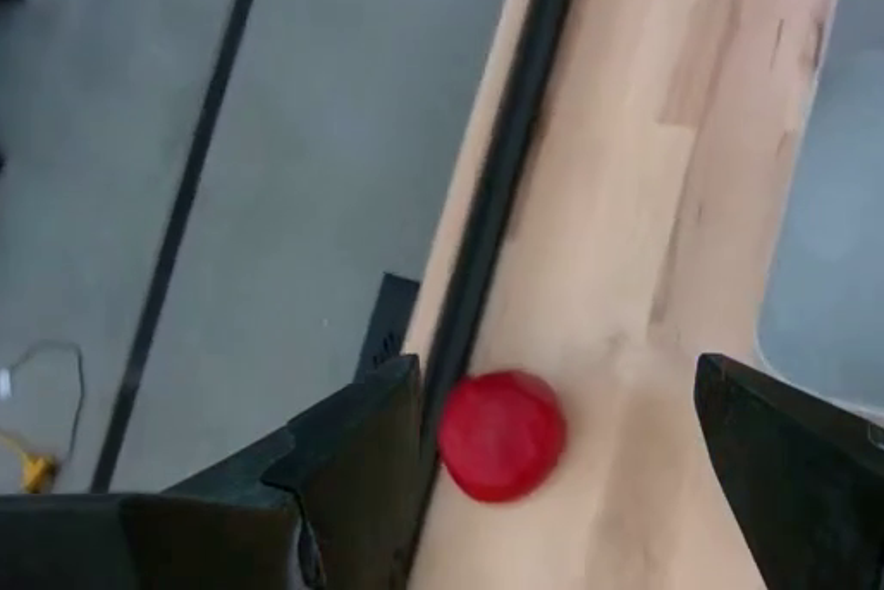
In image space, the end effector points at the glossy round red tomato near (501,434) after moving down.
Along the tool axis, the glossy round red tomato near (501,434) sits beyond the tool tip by 0.12m.
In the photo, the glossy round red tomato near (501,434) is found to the left of the gripper.
